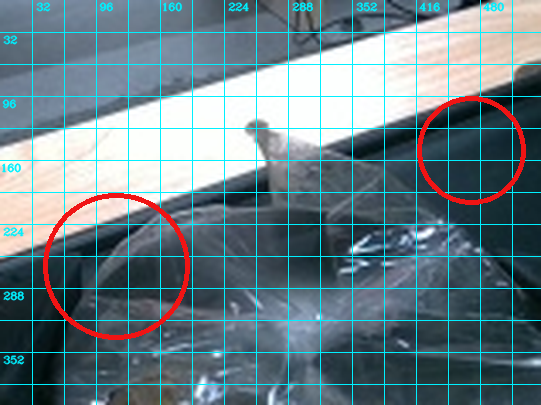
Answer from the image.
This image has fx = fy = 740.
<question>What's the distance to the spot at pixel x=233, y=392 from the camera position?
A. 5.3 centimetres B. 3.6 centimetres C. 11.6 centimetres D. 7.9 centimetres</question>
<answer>D</answer>
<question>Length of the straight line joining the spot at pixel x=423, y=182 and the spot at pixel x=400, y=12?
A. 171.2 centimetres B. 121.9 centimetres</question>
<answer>A</answer>
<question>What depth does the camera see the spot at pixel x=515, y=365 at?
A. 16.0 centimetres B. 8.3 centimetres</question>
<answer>B</answer>
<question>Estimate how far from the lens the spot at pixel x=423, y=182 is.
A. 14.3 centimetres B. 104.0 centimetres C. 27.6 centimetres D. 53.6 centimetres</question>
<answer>C</answer>
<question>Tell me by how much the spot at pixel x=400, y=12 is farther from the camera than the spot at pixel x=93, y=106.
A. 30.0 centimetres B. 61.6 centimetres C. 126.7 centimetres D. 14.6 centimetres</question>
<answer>A</answer>
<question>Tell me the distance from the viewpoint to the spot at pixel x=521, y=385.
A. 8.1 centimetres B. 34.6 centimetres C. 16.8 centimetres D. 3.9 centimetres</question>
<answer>A</answer>
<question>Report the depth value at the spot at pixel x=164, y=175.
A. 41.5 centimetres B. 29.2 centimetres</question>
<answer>B</answer>
